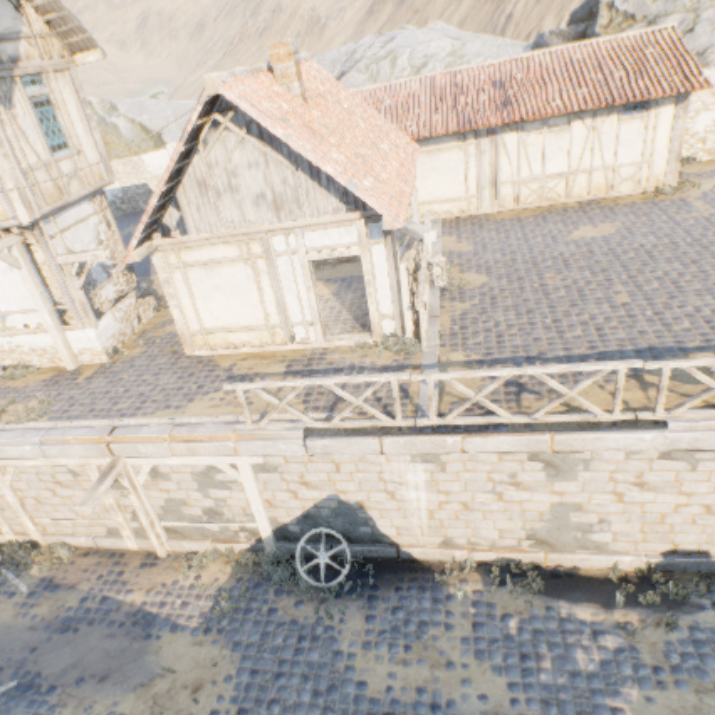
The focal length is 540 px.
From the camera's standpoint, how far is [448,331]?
12882 millimetres

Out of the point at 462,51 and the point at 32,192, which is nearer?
the point at 32,192

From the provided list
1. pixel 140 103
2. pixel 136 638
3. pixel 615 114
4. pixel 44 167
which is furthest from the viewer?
pixel 140 103

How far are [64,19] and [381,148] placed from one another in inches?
335

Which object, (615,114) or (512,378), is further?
(615,114)

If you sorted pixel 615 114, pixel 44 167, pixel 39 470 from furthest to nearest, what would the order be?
1. pixel 615 114
2. pixel 44 167
3. pixel 39 470

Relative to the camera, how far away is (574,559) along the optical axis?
34.7ft

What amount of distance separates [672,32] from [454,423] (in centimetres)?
1745

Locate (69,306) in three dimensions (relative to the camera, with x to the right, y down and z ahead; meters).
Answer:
(-7.63, -1.34, 13.67)

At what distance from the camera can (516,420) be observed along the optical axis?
9371mm

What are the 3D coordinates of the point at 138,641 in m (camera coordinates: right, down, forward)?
(-4.47, 5.81, 10.28)

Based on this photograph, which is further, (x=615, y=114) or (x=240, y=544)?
(x=615, y=114)

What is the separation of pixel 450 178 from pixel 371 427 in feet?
41.6

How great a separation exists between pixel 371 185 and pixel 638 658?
9.65 m

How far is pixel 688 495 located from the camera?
377 inches

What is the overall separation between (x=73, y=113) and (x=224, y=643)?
1350 centimetres

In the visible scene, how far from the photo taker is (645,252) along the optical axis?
49.4 ft

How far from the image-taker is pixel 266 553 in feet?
38.0

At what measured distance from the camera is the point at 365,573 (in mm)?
11125

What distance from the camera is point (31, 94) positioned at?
12.4 metres

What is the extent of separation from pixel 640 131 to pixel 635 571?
14195 mm

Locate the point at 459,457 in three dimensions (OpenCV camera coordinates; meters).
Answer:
(1.80, 1.83, 9.82)

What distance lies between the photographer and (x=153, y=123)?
1371 inches
